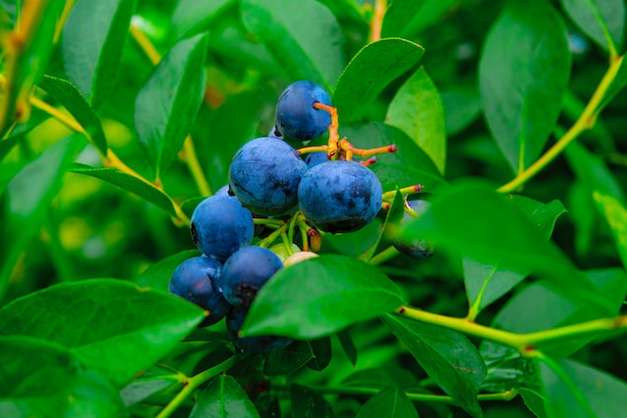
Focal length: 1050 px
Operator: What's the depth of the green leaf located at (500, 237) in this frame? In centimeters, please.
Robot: 16.8 centimeters.
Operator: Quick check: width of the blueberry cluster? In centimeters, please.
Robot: 4.4 centimeters.
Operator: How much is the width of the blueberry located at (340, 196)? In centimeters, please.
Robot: 1.7 centimeters.
